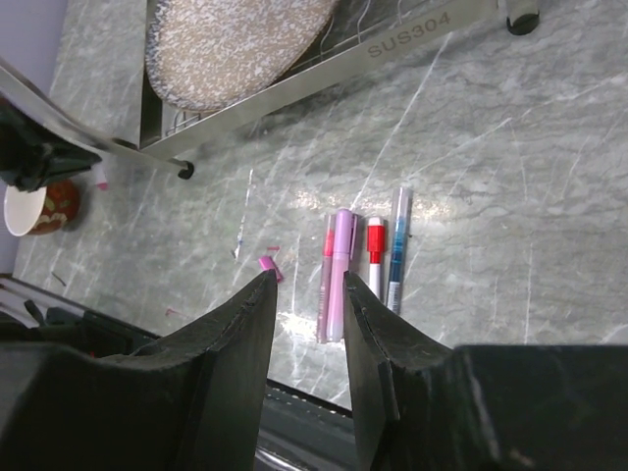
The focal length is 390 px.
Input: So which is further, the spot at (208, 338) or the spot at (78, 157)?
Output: spot at (78, 157)
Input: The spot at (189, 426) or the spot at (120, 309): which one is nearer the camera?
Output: spot at (189, 426)
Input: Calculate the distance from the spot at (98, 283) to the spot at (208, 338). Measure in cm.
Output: 55.0
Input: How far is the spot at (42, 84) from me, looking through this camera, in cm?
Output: 70.0
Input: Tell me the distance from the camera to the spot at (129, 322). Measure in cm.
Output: 50.3
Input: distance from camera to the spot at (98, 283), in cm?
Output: 54.6
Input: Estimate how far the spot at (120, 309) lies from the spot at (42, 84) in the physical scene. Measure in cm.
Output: 48.3
